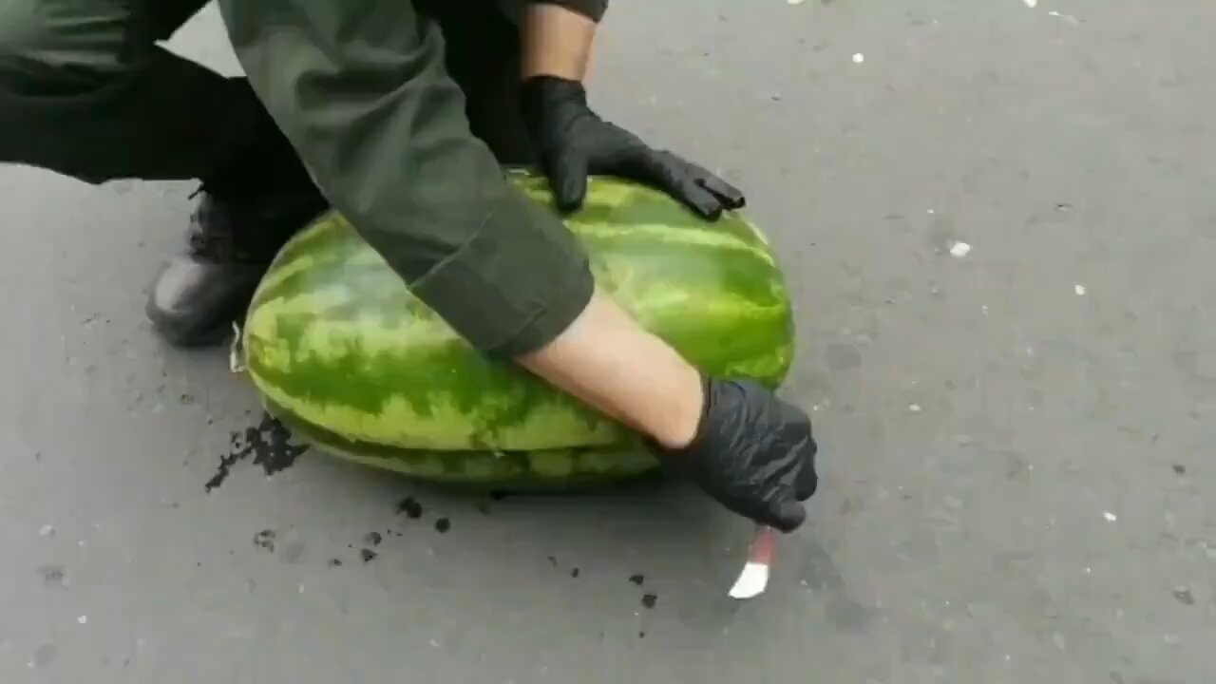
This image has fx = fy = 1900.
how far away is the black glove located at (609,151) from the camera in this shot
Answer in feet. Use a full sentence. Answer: Looking through the camera, the black glove located at (609,151) is about 5.3ft away.
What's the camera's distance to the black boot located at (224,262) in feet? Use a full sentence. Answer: The black boot located at (224,262) is at a depth of 5.9ft.
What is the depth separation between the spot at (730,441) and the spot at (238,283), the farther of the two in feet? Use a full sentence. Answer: The spot at (238,283) sits deeper in the scene than the spot at (730,441), by 0.9ft.
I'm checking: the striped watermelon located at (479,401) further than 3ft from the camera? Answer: yes
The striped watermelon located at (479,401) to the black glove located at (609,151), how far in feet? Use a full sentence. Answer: The vector from the striped watermelon located at (479,401) to the black glove located at (609,151) has a length of 0.8ft.
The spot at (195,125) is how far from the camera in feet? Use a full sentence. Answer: The distance between the lens and the spot at (195,125) is 5.5ft.
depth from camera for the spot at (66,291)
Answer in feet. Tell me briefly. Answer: The camera is separated from the spot at (66,291) by 6.0ft.
